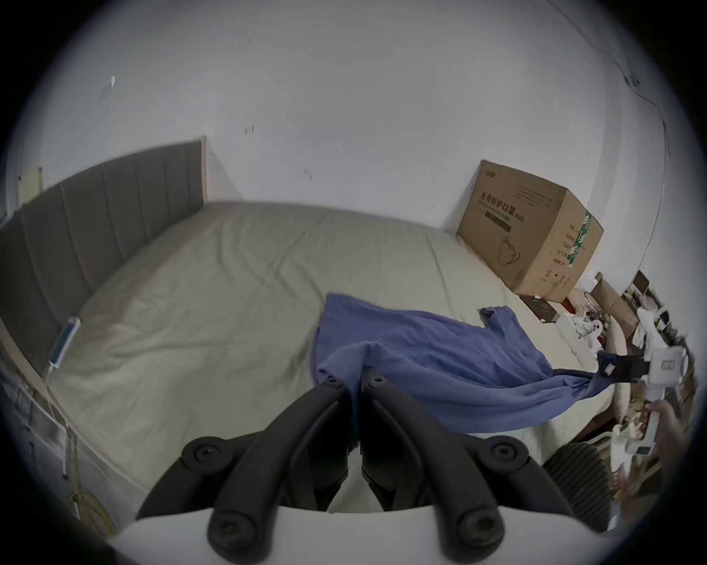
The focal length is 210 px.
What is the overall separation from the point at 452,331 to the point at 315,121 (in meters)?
1.034

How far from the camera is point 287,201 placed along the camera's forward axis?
1027 millimetres

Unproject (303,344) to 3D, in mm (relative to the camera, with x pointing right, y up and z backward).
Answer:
(-91, -112, -364)

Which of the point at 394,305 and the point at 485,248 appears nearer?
the point at 394,305

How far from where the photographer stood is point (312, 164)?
3.040 feet

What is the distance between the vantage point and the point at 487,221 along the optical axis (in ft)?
3.033

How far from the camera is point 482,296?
0.634 metres

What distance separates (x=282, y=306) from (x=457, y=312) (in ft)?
1.489

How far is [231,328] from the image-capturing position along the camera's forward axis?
1.160ft

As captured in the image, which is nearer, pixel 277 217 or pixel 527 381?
pixel 527 381

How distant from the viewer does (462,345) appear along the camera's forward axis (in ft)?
1.333

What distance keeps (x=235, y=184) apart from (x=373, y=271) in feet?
2.973

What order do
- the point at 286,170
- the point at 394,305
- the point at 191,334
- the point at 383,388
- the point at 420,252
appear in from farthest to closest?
the point at 286,170, the point at 420,252, the point at 394,305, the point at 191,334, the point at 383,388

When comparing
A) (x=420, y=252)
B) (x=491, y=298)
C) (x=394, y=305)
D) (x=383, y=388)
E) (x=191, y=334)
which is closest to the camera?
(x=383, y=388)

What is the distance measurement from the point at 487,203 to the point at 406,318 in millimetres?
922

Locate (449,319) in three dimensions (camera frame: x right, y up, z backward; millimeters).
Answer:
(234, -87, -472)

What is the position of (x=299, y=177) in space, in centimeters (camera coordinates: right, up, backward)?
(-27.4, 54.1, -95.9)

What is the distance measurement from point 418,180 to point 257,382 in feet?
3.723

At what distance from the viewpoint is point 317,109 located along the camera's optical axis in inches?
29.84

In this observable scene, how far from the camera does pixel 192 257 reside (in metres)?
0.504

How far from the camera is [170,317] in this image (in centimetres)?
32.6

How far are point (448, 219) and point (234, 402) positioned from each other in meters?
1.311

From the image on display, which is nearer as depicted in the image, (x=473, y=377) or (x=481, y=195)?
(x=473, y=377)
